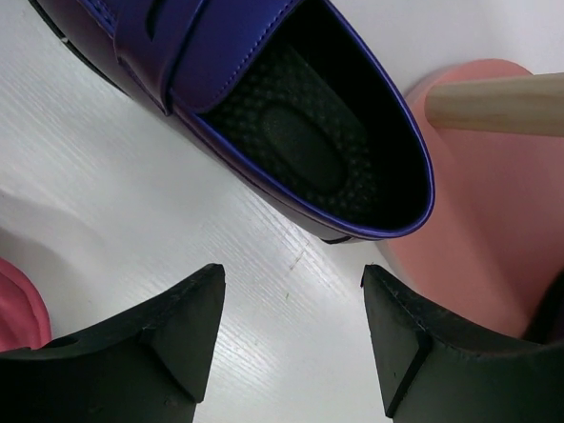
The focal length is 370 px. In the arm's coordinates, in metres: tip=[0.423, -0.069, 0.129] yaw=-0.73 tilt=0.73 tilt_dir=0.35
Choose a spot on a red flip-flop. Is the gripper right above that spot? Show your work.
Red flip-flop: pixel (24, 315)
Going straight down, the gripper lands at: (233, 215)
Offset right in the picture ≈ -0.108 m
Offset up in the picture ≈ -0.026 m
Picture right, in the arm's axes = (cos(yaw), sin(yaw)) = (cos(-0.73), sin(-0.73)) = (0.745, -0.667)
Picture up, in the arm's axes = (-sin(yaw), cos(yaw)) = (0.667, 0.745)
Move = offset right * picture right + offset up * picture up = -0.108 * (0.745, -0.667) + (-0.026) * (0.667, 0.745) = (-0.098, 0.053) m
Target = tip + move = (0.423, -0.069) + (-0.098, 0.053) = (0.325, -0.016) m
Length of the move = sqrt((-0.098)^2 + 0.053^2) = 0.111 m
Lined up (within 0.02 m)? 0.111 >= 0.02, so no
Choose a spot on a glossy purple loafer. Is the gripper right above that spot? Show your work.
Glossy purple loafer: pixel (270, 82)
Going straight down, the gripper lands at: (233, 215)
Offset right in the picture ≈ 0.018 m
Offset up in the picture ≈ 0.080 m
Picture right, in the arm's axes = (cos(yaw), sin(yaw)) = (cos(-0.73), sin(-0.73)) = (0.745, -0.667)
Picture up, in the arm's axes = (-sin(yaw), cos(yaw)) = (0.667, 0.745)
Move = offset right * picture right + offset up * picture up = 0.018 * (0.745, -0.667) + 0.080 * (0.667, 0.745) = (0.067, 0.048) m
Target = tip + move = (0.423, -0.069) + (0.067, 0.048) = (0.490, -0.021) m
Length of the move = sqrt(0.067^2 + 0.048^2) = 0.082 m
Lined up (within 0.02 m)? 0.082 >= 0.02, so no
